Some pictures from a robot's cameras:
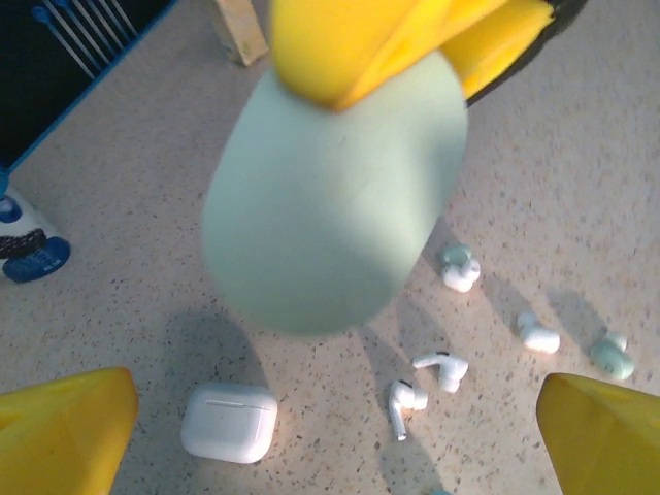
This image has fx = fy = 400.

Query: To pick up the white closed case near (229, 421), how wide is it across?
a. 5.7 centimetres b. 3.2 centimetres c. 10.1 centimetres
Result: a
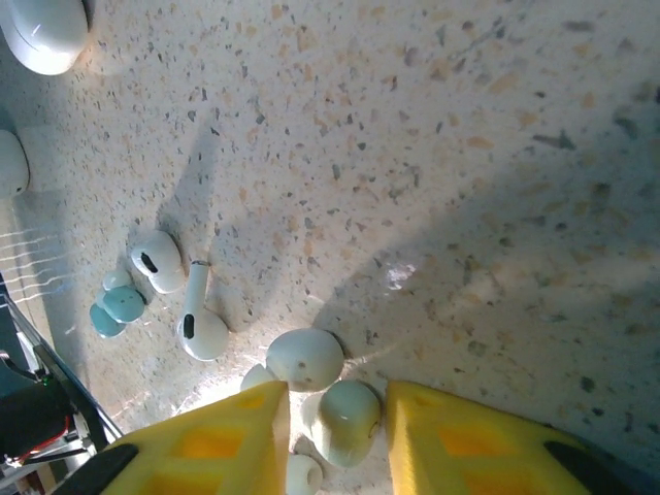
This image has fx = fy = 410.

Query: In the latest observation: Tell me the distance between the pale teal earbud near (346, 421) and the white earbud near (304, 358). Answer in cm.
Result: 1.7 centimetres.
